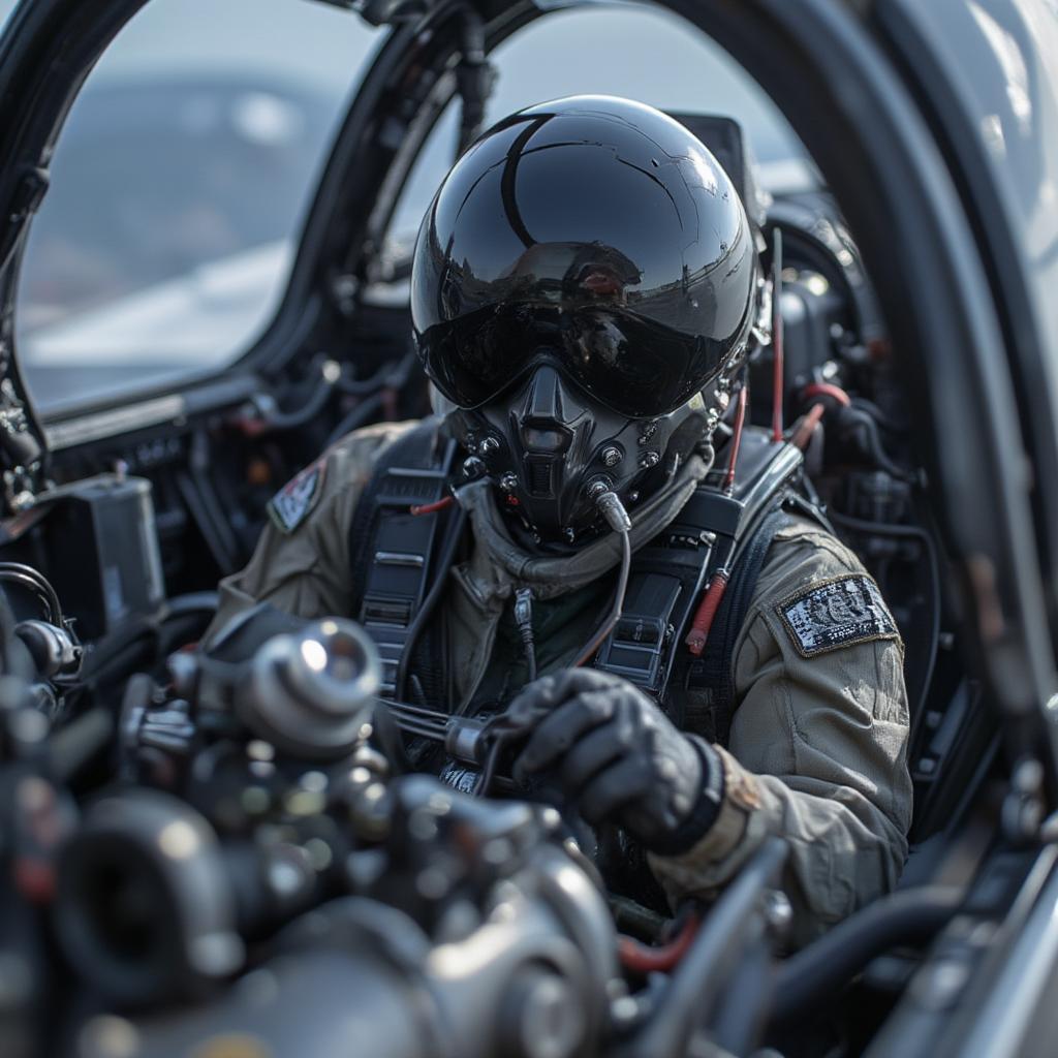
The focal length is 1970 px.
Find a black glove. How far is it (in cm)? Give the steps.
Location: (619, 757)
Opposite edges: (524, 690), (712, 823)
Apparent size = sqrt((712 - 524)^2 + (823 - 690)^2) = 230 px
True size ≈ 15.2 cm
Distance from the camera = focal length * true size / apparent size = 1970 * 15.2 / 230 = 130.2 cm
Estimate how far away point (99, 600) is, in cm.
185.3
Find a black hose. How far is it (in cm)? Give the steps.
Location: (861, 946)
Opposite edges: (772, 1013), (954, 888)
Apparent size = sqrt((954 - 772)^2 + (1013 - 888)^2) = 221 px
True size ≈ 13.9 cm
Distance from the camera = focal length * true size / apparent size = 1970 * 13.9 / 221 = 123.9 cm
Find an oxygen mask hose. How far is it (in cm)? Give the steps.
Location: (623, 529)
Opposite edges: (585, 664), (607, 483)
Apparent size = sqrt((607 - 585)^2 + (664 - 483)^2) = 182 px
True size ≈ 14.3 cm
Distance from the camera = focal length * true size / apparent size = 1970 * 14.3 / 182 = 154.8 cm
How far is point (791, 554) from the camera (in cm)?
159.7
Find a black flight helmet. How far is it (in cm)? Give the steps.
Location: (583, 303)
Opposite edges: (561, 537), (602, 96)
Apparent size = sqrt((602 - 561)^2 + (537 - 96)^2) = 443 px
True size ≈ 35.2 cm
Distance from the camera = focal length * true size / apparent size = 1970 * 35.2 / 443 = 156.5 cm
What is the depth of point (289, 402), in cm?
234.9
